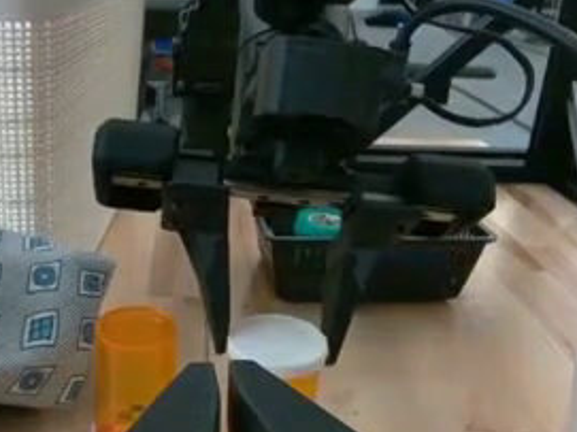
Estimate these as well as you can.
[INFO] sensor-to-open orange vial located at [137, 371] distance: 11.9 in
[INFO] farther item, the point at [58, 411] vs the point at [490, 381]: the point at [490, 381]
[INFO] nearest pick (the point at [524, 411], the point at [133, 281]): the point at [524, 411]
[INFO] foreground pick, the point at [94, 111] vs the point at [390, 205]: the point at [390, 205]
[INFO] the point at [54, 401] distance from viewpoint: 13.4 in
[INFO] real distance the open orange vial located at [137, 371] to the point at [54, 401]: 2.8 in
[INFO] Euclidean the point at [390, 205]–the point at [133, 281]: 10.1 in
